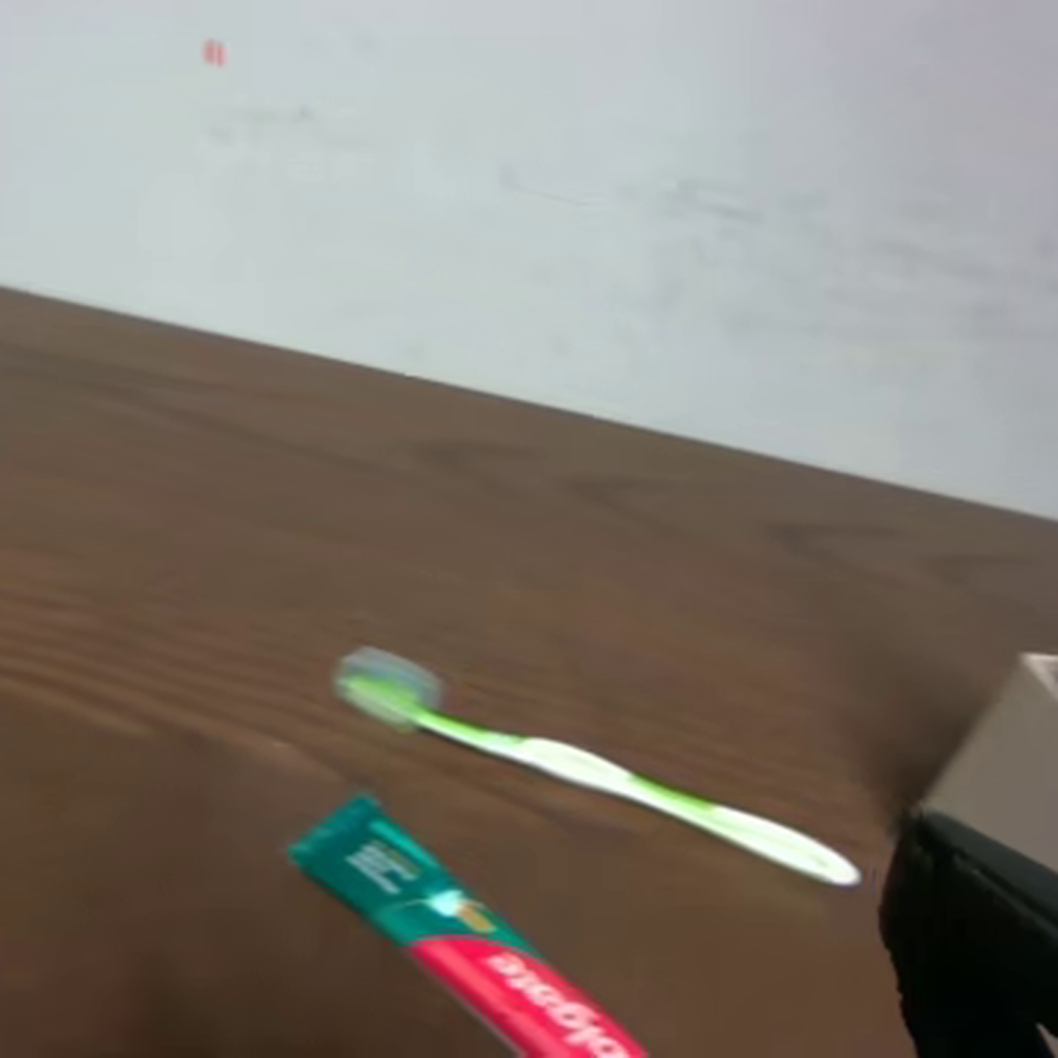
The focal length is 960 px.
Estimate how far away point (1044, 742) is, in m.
0.280
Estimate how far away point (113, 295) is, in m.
0.625
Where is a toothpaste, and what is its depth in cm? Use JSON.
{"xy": [357, 853], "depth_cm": 28.9}
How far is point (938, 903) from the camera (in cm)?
8.5
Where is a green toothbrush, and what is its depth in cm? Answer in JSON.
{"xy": [389, 689], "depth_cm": 35.3}
